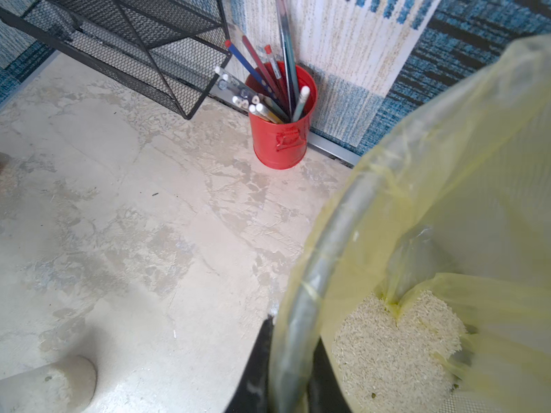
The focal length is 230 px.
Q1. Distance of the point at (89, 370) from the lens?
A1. roughly 12.0 inches

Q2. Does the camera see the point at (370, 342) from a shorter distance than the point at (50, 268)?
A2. yes

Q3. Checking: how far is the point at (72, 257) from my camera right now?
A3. roughly 13.9 inches

